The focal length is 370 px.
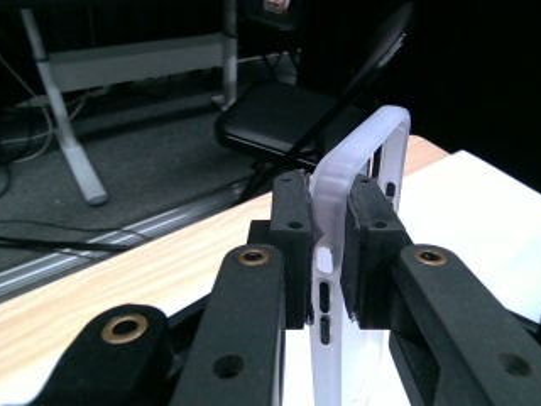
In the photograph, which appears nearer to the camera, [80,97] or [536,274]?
[536,274]

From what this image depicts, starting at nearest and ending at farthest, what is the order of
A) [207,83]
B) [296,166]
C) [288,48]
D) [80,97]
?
[296,166]
[80,97]
[207,83]
[288,48]

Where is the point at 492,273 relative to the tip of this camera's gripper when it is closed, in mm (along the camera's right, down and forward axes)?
(248, 82, 309)

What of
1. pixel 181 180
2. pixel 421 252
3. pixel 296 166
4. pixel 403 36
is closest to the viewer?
pixel 421 252

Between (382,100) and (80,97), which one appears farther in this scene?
(80,97)

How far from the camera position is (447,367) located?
5.4 centimetres

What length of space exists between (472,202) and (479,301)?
1.712ft

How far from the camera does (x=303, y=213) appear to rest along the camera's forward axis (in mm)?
88

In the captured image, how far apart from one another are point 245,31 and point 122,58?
3.315 ft

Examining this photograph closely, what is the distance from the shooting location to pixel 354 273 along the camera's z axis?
0.09 metres

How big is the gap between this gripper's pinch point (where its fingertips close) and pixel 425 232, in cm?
39.7

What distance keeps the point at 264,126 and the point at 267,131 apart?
23mm

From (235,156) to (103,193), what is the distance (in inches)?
21.99

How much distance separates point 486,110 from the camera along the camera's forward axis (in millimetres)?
1151

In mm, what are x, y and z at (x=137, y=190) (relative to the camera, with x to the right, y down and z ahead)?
(-507, -49, 1453)

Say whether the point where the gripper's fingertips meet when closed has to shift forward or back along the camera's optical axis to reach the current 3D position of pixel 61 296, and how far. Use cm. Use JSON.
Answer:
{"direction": "forward", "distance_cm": 27.9}

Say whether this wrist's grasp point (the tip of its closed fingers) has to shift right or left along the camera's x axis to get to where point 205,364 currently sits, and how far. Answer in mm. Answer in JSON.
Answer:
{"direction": "left", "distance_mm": 27}

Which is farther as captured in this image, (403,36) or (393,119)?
(403,36)

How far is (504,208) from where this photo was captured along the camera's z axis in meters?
0.51

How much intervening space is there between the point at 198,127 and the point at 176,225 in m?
0.65

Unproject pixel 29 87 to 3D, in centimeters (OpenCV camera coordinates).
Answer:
(-100.7, -48.7, 161.0)

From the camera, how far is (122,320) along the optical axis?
0.06 meters

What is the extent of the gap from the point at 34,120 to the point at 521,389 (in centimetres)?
205.1

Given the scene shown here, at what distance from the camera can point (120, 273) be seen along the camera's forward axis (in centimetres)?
41.5

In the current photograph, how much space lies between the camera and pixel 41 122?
5.672 ft

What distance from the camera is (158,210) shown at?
138.1cm

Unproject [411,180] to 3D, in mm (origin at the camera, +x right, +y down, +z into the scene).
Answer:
(213, -34, 539)
